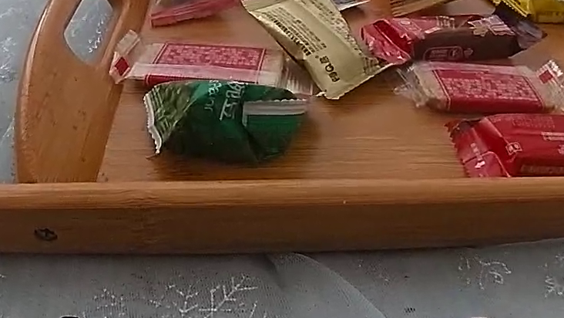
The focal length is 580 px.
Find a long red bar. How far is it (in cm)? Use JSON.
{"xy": [552, 144], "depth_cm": 19.6}
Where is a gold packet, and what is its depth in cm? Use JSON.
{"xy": [317, 38], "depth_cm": 24.7}
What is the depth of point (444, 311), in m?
0.163
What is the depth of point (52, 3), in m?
0.230
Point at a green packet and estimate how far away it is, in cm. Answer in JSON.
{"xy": [225, 120], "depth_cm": 19.0}
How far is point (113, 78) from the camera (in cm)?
23.5
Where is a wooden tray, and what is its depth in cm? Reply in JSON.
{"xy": [360, 212], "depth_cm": 16.8}
